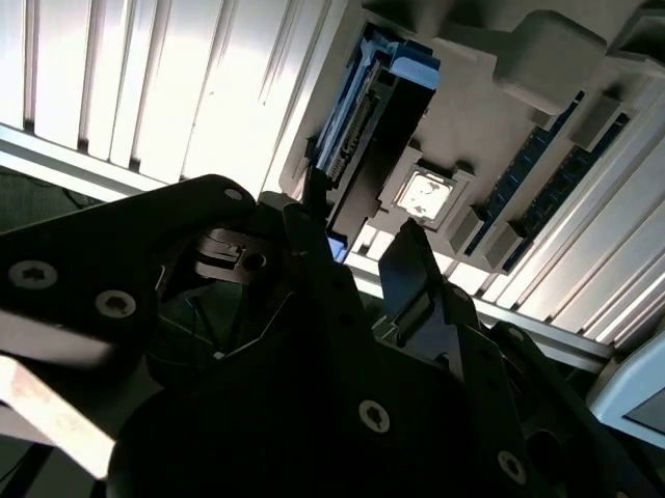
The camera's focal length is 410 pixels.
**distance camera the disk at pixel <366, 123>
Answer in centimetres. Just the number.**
15

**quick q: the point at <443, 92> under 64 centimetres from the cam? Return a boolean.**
true

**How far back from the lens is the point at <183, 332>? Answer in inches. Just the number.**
58

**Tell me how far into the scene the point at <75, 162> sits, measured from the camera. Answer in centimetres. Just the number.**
32

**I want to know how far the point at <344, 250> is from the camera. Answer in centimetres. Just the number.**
17

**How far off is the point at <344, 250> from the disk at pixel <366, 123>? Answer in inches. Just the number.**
2

